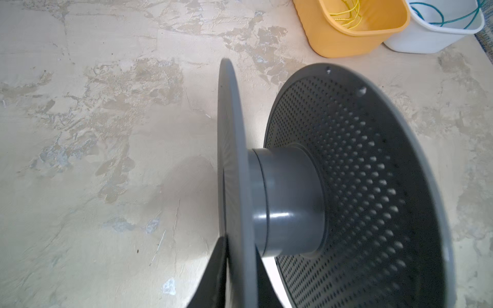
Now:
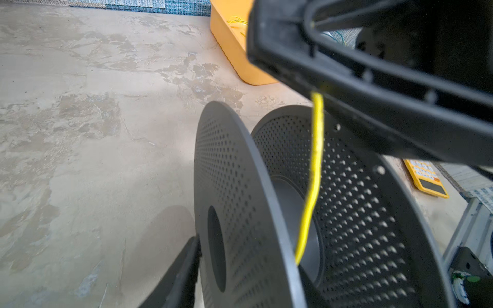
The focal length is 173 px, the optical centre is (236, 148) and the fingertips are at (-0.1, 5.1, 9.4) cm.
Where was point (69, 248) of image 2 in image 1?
[141, 195]
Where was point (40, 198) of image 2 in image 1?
[122, 151]
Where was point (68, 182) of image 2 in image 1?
[141, 141]
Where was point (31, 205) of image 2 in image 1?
[117, 155]
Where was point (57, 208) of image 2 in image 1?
[133, 161]
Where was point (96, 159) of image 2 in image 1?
[162, 124]
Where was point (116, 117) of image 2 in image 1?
[179, 85]
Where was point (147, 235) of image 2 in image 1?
[196, 199]
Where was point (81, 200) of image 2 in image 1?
[149, 158]
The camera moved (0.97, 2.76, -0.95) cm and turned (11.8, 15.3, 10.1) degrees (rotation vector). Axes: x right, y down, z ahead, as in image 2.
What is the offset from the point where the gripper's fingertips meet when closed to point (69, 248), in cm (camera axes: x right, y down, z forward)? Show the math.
Same point in image 1: (141, 195)
Lens distortion: small
With the camera's turn undone = (141, 195) rotated by (-11.8, -15.3, -10.1) degrees = (71, 280)
Parallax in y = 280 − 248 = 32 px
Pixels from centre = 280 − 148 = 132 px
Depth = (focal length × move down − pixels from centre × move ahead) ÷ parallax = (173 × 2.76 − 132 × (-0.95)) ÷ 32 = (477.48 − (-125.4)) ÷ 32 = 602.88 ÷ 32 = 18.8 cm
Right of the camera ≈ -18.2 cm
Down from the camera ≈ 10.2 cm
Offset = (right, down, depth) − fingertips = (-18.2, 10.2, 18.8) − (-0.1, 5.1, 9.4) = (-18.1, 5.1, 9.4) cm
Between the fingers? no
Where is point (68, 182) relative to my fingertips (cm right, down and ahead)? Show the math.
Same point in image 1: (141, 141)
Lens distortion: small, but non-square pixels can throw off triangulation
Estimated depth ≈ 20.7 cm
Right of the camera ≈ -20.1 cm
Down from the camera ≈ 3.8 cm
Offset = (right, down, depth) − fingertips = (-20.1, 3.8, 20.7) − (-0.1, 5.1, 9.4) = (-20.0, -1.3, 11.3) cm
Between the fingers? no
